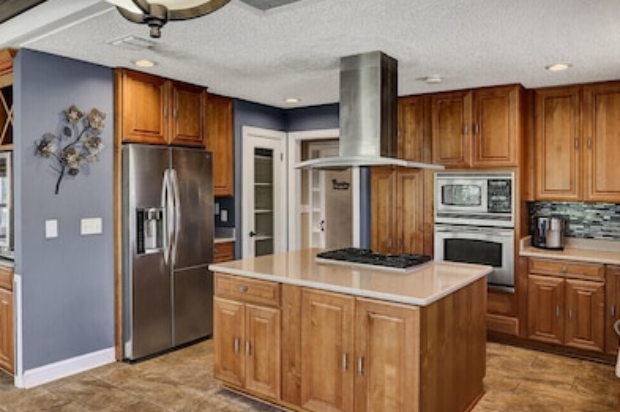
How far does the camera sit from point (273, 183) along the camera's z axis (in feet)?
18.6

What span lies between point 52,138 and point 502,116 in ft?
11.8

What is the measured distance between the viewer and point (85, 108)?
3.75m

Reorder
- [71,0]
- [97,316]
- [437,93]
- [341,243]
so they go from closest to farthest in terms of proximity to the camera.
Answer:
[71,0] < [97,316] < [437,93] < [341,243]

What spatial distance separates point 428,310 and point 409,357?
25 cm

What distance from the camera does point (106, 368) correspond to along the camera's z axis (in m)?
3.87

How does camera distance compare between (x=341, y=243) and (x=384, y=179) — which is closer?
(x=384, y=179)

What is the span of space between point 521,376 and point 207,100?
3.51 m

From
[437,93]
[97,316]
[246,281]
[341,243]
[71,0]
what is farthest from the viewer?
[341,243]

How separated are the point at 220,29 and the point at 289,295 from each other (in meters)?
1.59

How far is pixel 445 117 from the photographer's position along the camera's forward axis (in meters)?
4.66

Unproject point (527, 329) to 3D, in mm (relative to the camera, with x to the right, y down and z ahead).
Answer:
(1816, 1019, 4304)

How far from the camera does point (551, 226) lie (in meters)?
4.43

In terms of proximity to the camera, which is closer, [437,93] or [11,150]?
[11,150]

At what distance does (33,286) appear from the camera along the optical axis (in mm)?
3515

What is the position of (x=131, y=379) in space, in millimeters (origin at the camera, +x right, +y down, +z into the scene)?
(-1275, 1231, 3667)

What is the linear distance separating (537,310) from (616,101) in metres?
1.82

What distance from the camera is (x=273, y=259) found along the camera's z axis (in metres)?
3.58

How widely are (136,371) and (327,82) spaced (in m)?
2.76

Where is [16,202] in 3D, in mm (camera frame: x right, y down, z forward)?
(-2009, -26, 3433)

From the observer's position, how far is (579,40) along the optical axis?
298 cm

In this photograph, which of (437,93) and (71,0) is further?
(437,93)

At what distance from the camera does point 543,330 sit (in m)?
4.23
